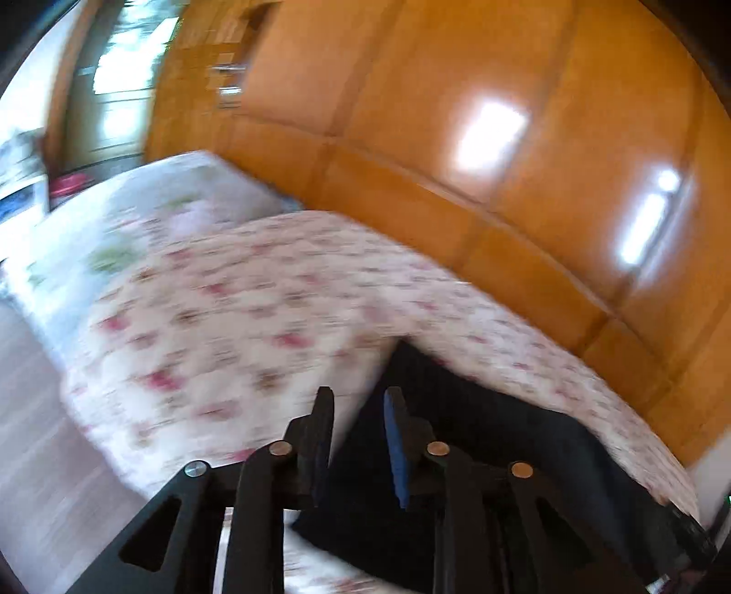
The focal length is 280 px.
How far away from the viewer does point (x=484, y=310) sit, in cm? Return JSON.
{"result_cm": 49.5}
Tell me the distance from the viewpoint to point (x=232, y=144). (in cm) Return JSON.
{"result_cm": 65.6}
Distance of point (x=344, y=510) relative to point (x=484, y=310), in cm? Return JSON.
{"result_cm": 44.0}
